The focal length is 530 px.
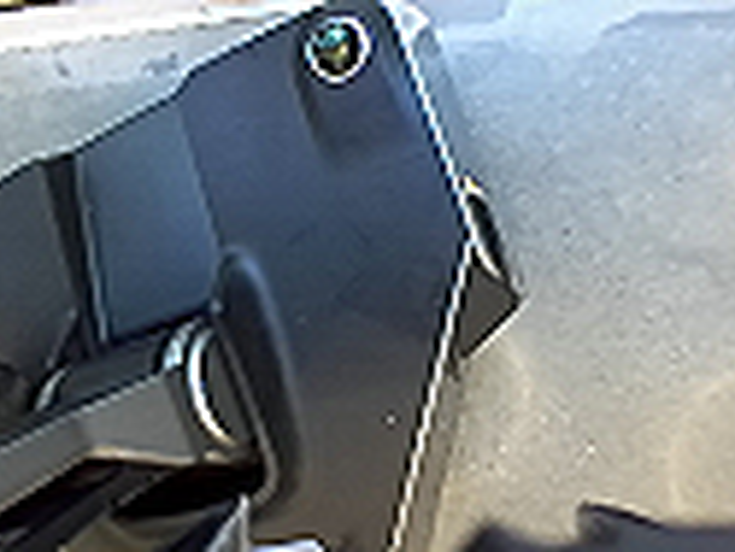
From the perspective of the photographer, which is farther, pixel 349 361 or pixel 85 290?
pixel 85 290

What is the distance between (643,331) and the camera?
686 mm

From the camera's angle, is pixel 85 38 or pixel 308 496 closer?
pixel 308 496

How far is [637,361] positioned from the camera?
692 mm

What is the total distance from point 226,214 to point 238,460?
0.228m

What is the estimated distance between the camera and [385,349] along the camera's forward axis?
0.457 metres

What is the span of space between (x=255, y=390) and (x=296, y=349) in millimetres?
51

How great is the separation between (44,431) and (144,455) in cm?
7.8

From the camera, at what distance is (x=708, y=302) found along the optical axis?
0.663m

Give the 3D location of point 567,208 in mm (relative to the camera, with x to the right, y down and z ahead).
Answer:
(252, -86, 686)

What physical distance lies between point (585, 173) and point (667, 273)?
159mm

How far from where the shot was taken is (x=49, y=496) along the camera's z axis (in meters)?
0.347

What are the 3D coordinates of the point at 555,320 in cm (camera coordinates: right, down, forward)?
(24.4, 5.8, 70.5)

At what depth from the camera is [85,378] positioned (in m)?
0.464

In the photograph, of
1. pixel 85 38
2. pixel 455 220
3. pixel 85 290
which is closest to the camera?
pixel 455 220

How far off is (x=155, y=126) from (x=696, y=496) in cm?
80.7

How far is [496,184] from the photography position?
2.303ft

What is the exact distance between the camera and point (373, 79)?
459 mm

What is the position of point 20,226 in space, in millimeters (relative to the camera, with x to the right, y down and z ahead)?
(-416, -60, 614)

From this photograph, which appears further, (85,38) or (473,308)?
(85,38)

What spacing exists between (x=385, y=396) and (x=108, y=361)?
247 millimetres

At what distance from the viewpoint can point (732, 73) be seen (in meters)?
0.634

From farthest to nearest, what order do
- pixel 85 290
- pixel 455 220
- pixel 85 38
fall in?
pixel 85 38, pixel 85 290, pixel 455 220
